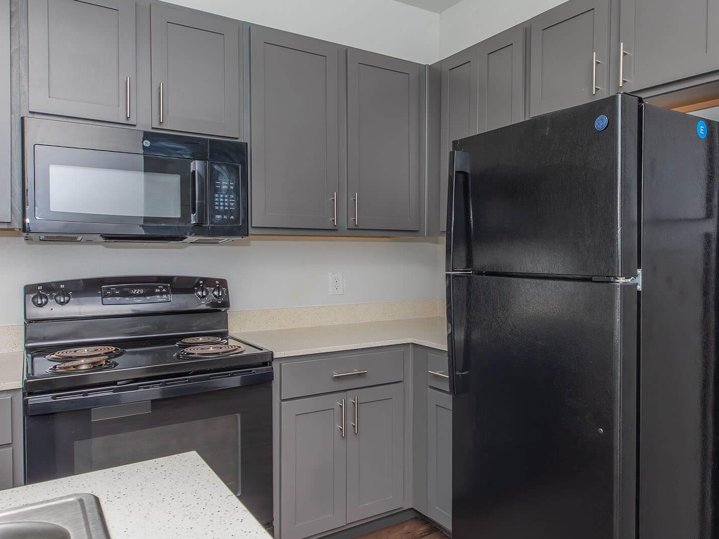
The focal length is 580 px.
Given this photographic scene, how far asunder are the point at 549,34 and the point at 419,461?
1886 mm

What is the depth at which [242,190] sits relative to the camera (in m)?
2.40

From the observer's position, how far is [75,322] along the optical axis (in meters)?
2.38

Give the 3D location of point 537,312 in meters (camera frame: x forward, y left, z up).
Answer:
(1.64, -0.53, -0.13)

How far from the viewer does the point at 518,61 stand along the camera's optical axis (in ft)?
7.80

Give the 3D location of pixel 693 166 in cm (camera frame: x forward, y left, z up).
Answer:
(152, -94, 29)

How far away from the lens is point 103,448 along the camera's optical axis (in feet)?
6.47

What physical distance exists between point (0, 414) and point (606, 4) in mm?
2370

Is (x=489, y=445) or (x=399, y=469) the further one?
(x=399, y=469)

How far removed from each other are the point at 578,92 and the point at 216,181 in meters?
1.43

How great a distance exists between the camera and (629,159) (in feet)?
4.60

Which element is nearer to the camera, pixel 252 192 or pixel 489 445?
pixel 489 445

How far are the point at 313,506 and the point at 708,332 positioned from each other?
1644 mm

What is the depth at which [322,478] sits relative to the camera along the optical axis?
7.88ft

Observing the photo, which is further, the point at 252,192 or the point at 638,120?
the point at 252,192

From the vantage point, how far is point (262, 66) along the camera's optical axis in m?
2.49

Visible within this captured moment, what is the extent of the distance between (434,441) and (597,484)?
42.6 inches

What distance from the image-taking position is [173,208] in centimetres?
229

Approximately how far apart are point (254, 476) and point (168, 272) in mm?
967

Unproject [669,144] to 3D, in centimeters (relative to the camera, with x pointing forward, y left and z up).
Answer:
(147, -84, 34)

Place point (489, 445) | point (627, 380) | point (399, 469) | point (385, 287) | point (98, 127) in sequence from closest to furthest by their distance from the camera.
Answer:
point (627, 380) → point (489, 445) → point (98, 127) → point (399, 469) → point (385, 287)

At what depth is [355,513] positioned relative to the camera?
2.48m

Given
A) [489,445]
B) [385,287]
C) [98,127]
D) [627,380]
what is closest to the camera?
[627,380]
